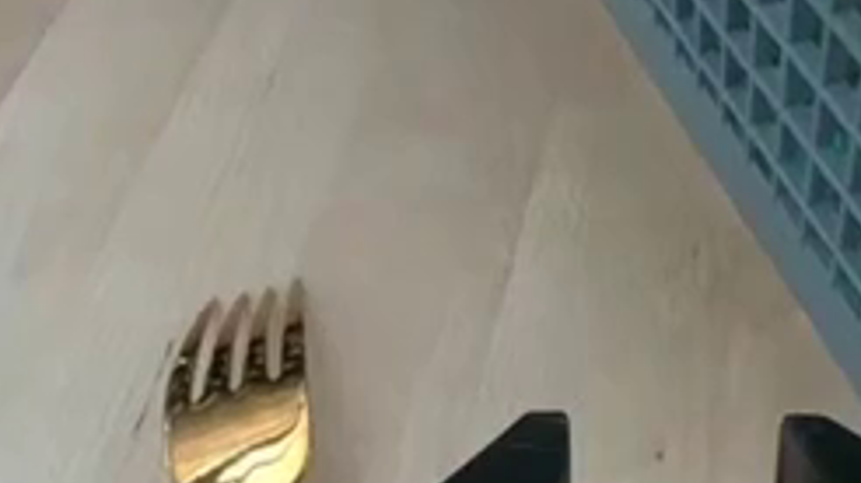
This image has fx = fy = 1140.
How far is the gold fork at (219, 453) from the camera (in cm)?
20.4
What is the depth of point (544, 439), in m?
0.10
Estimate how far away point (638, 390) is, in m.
0.22
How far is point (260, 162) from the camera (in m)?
0.27
